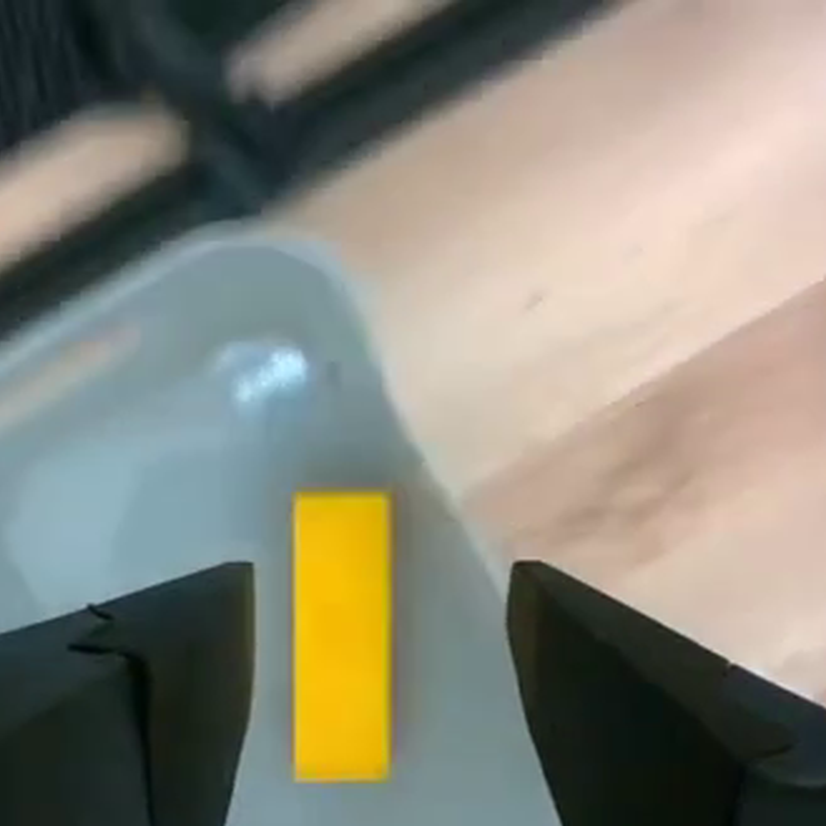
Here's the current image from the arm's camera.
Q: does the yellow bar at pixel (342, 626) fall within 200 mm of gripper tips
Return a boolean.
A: true
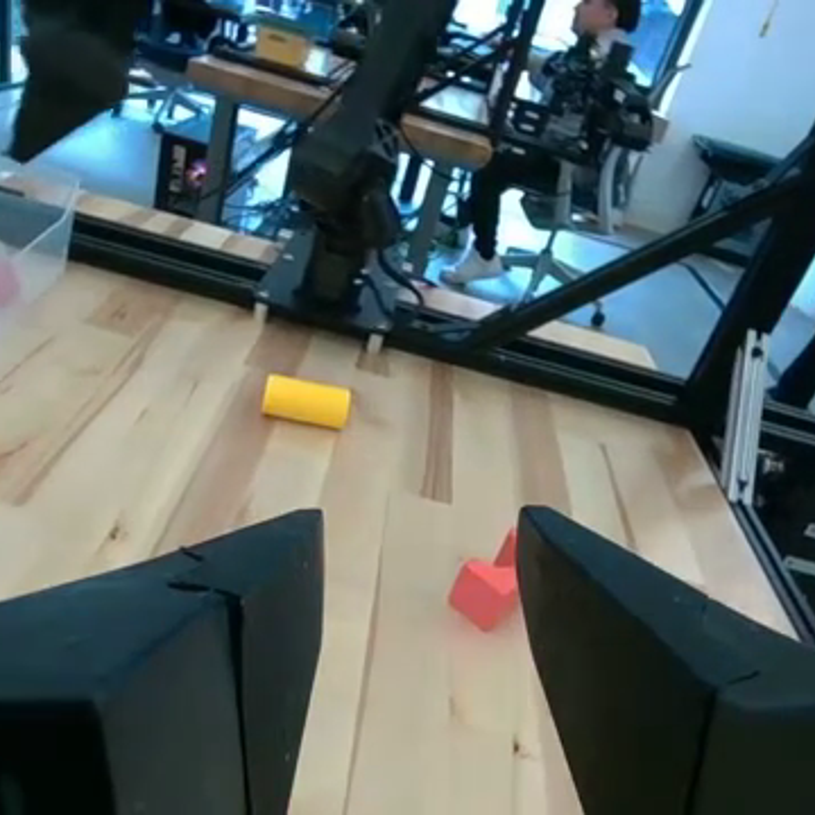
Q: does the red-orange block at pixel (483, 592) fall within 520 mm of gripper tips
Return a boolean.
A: true
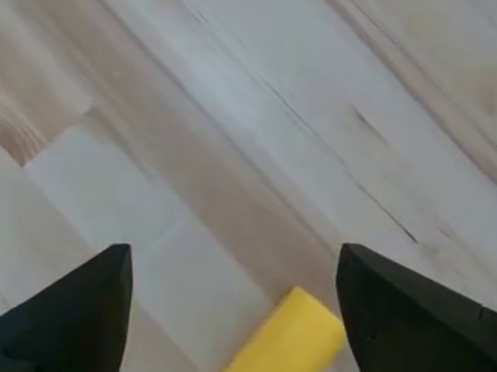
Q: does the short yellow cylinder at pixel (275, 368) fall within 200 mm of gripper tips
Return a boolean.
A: true
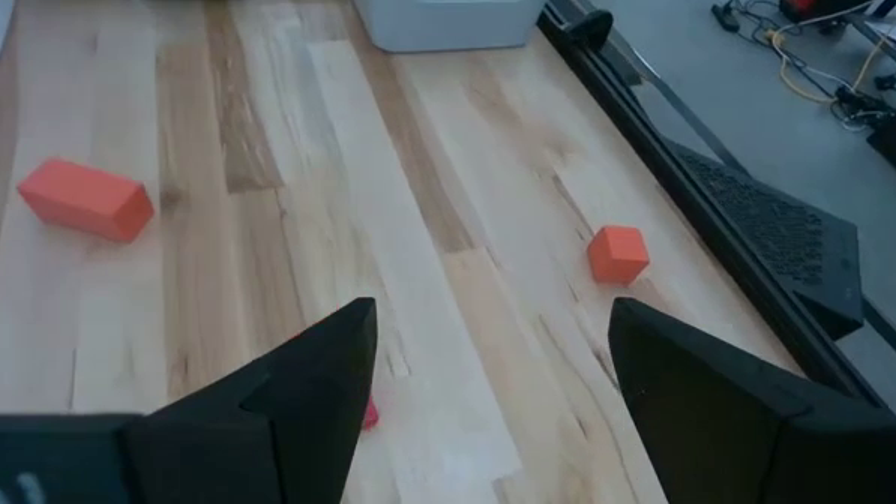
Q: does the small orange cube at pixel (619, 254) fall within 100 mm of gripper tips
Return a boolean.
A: false
